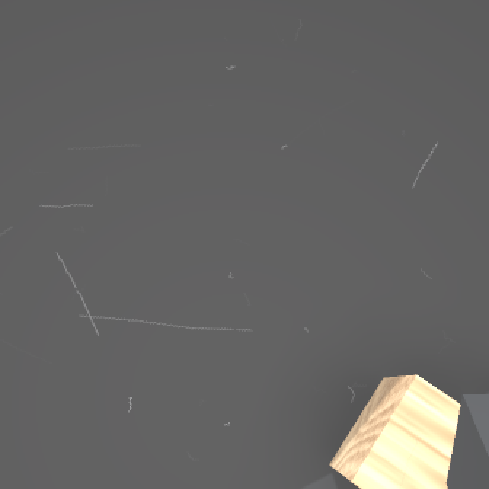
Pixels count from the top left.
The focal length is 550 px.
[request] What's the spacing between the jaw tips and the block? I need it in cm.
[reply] About 8.0 cm from the block.
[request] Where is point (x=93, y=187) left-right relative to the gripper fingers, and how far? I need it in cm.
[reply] Approximately 6.3 cm left.
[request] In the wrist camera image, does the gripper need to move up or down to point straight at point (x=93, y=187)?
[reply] Up, as the camera sees it.
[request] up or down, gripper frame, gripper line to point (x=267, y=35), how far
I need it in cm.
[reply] Just 6.9 cm up.
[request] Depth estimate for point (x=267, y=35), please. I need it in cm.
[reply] Approximately 22.6 cm.
